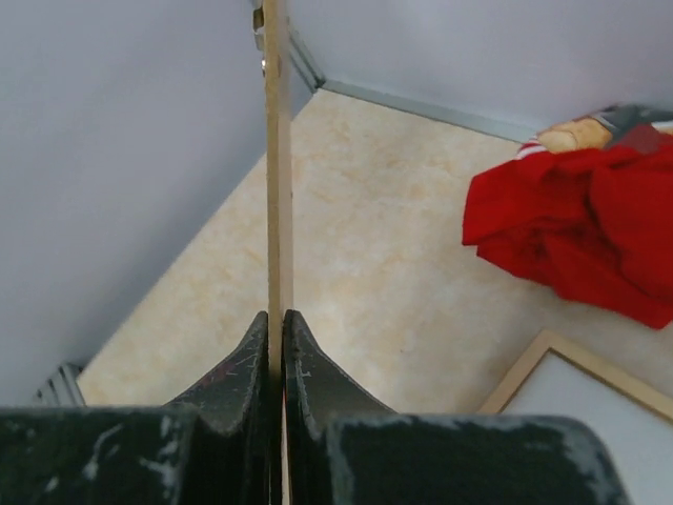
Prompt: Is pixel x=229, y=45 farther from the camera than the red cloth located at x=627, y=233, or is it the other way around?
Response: pixel x=229, y=45

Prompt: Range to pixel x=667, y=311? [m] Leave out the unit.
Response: 0.427

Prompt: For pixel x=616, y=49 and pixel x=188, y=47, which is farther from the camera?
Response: pixel x=188, y=47

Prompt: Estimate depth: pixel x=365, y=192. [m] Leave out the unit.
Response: 0.682

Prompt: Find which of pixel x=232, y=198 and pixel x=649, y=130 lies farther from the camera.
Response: pixel x=232, y=198

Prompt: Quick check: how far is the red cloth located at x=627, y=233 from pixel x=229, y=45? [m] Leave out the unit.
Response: 0.653

